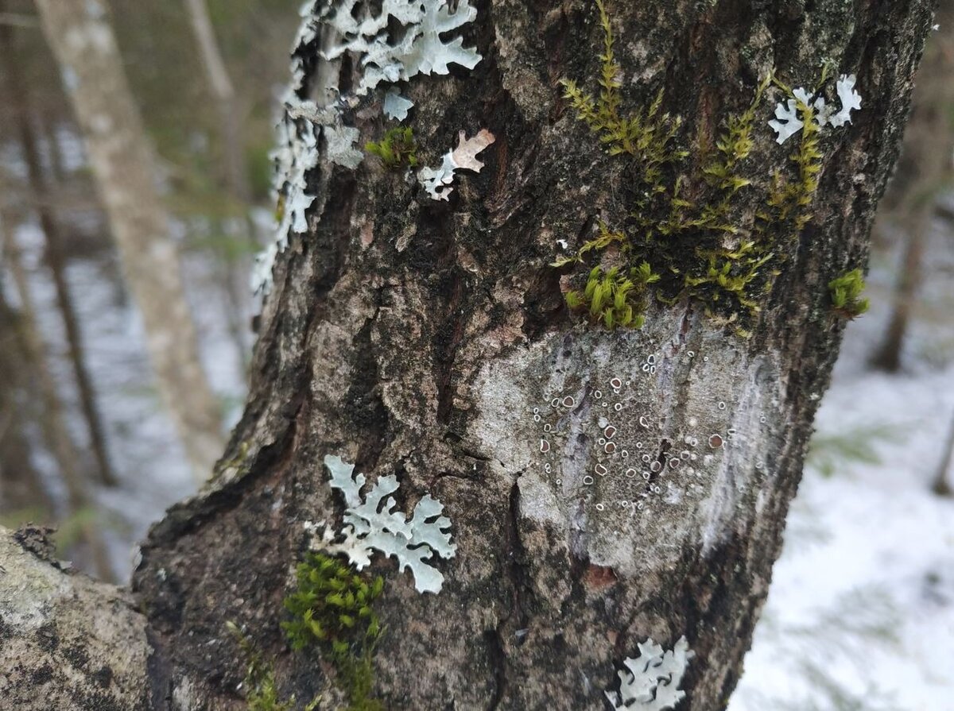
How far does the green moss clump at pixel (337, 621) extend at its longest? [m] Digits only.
0.02
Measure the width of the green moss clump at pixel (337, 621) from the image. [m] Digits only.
0.01
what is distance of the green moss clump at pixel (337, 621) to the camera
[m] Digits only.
0.07
